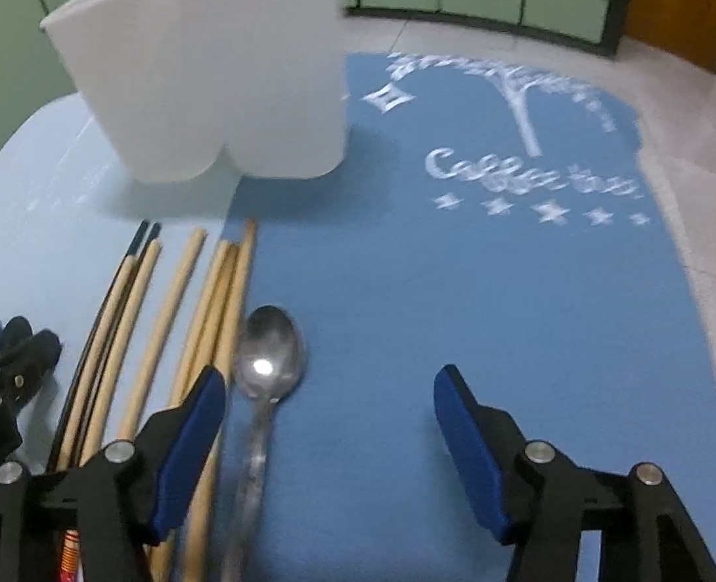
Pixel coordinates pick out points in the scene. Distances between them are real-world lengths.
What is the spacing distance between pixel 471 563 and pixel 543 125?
25.0 centimetres

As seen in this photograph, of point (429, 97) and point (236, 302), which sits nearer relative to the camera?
point (236, 302)

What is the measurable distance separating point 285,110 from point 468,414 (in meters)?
0.154

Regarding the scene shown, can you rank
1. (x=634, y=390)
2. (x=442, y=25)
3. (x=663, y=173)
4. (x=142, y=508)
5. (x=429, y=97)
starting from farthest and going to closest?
1. (x=442, y=25)
2. (x=663, y=173)
3. (x=429, y=97)
4. (x=634, y=390)
5. (x=142, y=508)

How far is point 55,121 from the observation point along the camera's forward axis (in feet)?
0.952

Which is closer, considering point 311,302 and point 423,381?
point 423,381

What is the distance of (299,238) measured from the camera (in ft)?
0.627

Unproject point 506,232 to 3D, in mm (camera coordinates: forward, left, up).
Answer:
(188, -73, 28)

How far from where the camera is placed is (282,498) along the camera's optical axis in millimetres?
130

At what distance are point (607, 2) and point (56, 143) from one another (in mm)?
1883

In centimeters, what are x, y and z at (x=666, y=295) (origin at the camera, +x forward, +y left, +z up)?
(16.4, -16.1, -0.4)

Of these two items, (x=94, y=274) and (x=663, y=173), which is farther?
(x=663, y=173)

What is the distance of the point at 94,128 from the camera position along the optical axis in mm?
269

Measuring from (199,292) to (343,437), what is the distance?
94mm

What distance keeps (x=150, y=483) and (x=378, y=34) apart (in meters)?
1.738

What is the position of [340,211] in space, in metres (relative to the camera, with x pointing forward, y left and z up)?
(0.199, 0.009, 0.040)

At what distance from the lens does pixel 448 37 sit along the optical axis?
1.385 meters

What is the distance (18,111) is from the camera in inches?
36.72

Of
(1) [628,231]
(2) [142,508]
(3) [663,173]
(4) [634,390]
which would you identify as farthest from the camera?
(3) [663,173]

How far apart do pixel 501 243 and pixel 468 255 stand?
0.019m

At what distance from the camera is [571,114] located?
0.786ft

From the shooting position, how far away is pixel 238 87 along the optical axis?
16.5 centimetres

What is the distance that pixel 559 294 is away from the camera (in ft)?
0.551
